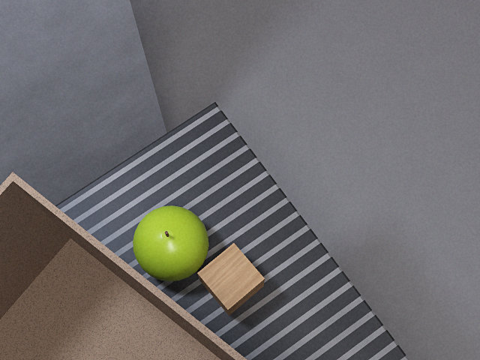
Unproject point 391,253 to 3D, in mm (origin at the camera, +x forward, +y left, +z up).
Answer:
(1291, -263, -126)

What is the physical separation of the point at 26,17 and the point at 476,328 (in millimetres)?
898

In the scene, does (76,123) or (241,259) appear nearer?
(241,259)

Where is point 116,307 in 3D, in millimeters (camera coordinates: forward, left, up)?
(624, 103, -107)

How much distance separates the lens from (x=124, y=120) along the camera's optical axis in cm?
106.1

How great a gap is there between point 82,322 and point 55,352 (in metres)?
0.033

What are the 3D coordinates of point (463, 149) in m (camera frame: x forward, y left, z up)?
(1.346, -0.404, 0.055)

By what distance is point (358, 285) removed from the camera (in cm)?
127.4

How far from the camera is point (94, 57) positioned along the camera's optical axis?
0.866m

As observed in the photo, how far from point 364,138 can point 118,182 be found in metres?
0.773

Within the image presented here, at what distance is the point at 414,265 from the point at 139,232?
79.2 centimetres

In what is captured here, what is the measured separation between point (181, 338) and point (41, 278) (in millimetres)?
129

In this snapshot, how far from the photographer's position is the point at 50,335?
61.8 cm

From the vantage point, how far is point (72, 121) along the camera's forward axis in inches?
38.03

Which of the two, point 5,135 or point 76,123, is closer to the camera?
point 5,135

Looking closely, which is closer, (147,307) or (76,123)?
(147,307)

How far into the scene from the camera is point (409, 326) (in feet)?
4.112

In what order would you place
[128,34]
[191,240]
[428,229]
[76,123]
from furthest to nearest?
[428,229], [76,123], [128,34], [191,240]

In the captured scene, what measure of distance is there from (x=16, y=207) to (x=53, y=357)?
161 mm

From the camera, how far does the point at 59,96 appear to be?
35.09 inches

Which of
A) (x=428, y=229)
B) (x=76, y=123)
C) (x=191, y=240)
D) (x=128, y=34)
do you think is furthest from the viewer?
(x=428, y=229)

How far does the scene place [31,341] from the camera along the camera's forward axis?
616 millimetres

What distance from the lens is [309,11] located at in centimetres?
143.1
